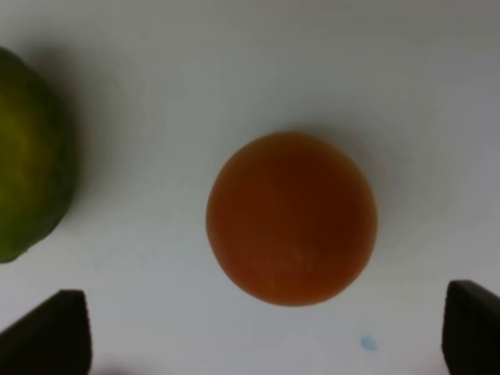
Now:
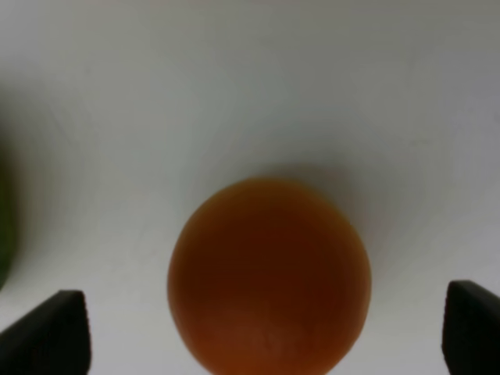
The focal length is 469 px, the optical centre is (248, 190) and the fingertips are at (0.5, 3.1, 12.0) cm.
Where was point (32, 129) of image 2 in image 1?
[93, 84]
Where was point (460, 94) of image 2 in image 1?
[458, 75]
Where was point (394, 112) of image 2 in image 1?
[399, 86]
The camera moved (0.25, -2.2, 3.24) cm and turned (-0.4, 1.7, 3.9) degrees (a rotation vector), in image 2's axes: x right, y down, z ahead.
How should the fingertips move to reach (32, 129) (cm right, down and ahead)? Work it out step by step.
Match in image 1: (93, 84)
Lens distortion: small
Without the rotation = (93, 84) rotated by (0.4, -1.7, -3.9) degrees = (70, 91)
Shift in x = 70 - 32 = 38 px
Pixels from centre = 70 - 248 = -178 px
Depth = (focal length * move right - pixels from centre * move ahead) / shift = (469 * 0.25 - (-178) * 3.24) / 38 = (117.25 - (-576.72)) / 38 = 693.97 / 38 = 18.3 cm
Right of the camera = (x - centre x) * depth / focal length = (32 - 248) * 18.3 / 469 = -8.4 cm
Down from the camera = (y - centre y) * depth / focal length = (129 - 190) * 18.3 / 469 = -2.4 cm
From the fingertips = (right, down, depth) - fingertips = (-8.4, -2.4, 18.3) - (0.5, 3.1, 12.0) = (-8.9, -5.5, 6.3) cm
Between the fingers? no
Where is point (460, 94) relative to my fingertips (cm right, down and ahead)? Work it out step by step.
Match in image 1: (458, 75)
Lens distortion: small
Without the rotation = (458, 75) rotated by (0.4, -1.7, -3.9) degrees = (434, 60)
Shift in y = 60 - 94 = -34 px
Pixels from centre = 60 - 190 = -130 px
Depth = (focal length * move down - pixels from centre * move ahead) / shift = (469 * (-2.2) - (-130) * 3.24) / (-34) = (-1031.8 - (-421.2)) / (-34) = -610.6 / (-34) = 18.0 cm
Right of the camera = (x - centre x) * depth / focal length = (460 - 248) * 18.0 / 469 = 8.1 cm
Down from the camera = (y - centre y) * depth / focal length = (94 - 190) * 18.0 / 469 = -3.7 cm
From the fingertips = (right, down, depth) - fingertips = (8.1, -3.7, 18.0) - (0.5, 3.1, 12.0) = (7.6, -6.8, 6.0) cm
Between the fingers? no
